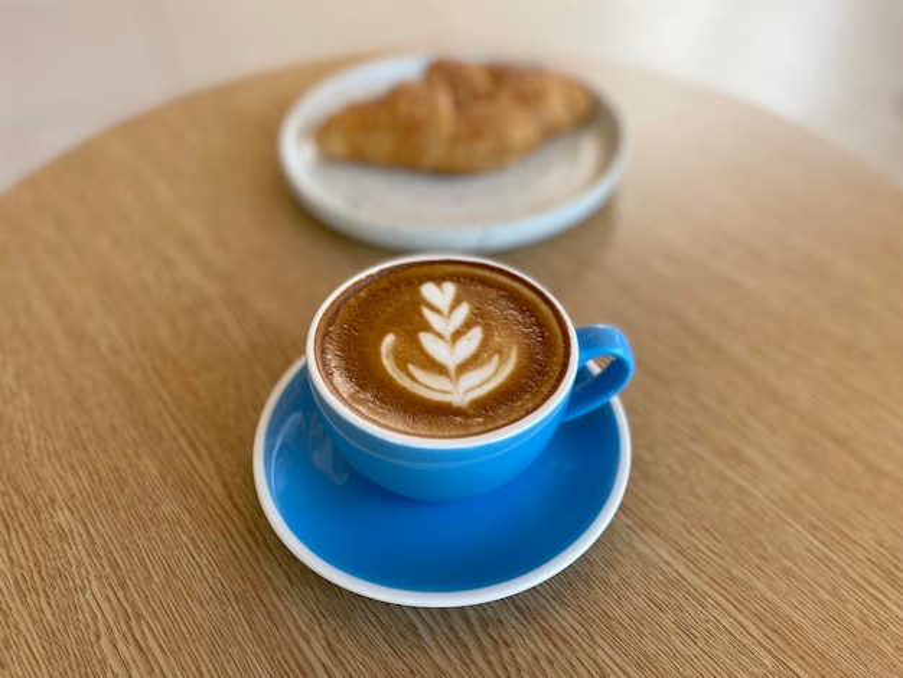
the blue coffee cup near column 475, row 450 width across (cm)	10.7
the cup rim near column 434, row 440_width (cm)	9.3
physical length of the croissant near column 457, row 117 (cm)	14.8
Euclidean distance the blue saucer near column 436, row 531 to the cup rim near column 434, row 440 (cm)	4.6
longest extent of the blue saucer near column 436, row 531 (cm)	12.9
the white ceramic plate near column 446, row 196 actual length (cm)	17.2
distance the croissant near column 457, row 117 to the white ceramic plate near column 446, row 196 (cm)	5.1
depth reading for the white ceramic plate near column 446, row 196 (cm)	63.9
